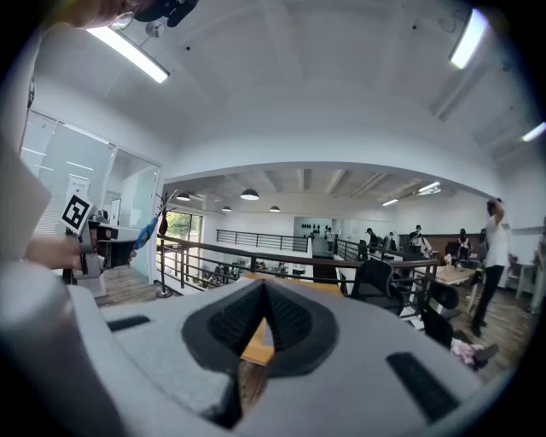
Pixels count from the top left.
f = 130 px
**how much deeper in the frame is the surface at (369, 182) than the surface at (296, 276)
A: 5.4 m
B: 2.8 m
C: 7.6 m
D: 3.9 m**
B

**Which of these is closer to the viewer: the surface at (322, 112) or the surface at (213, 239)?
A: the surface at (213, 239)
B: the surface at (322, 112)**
B

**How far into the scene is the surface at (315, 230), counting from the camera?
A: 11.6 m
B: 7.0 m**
B

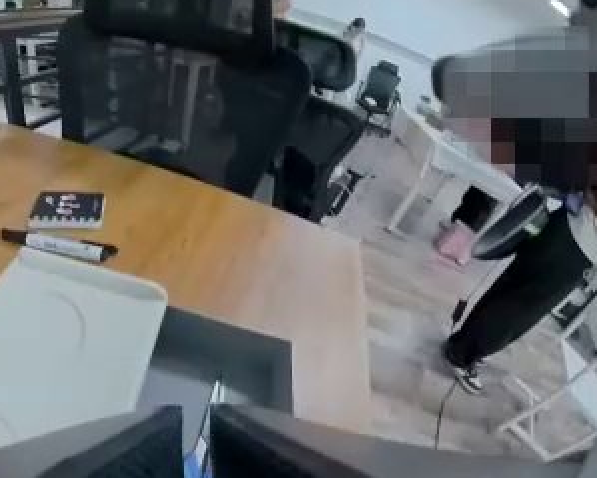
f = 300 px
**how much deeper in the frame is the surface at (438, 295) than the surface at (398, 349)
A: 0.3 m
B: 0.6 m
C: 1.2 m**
B

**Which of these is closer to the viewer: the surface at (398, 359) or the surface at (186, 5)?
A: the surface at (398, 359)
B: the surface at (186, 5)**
B

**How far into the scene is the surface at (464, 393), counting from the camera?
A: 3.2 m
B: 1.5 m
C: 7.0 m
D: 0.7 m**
B

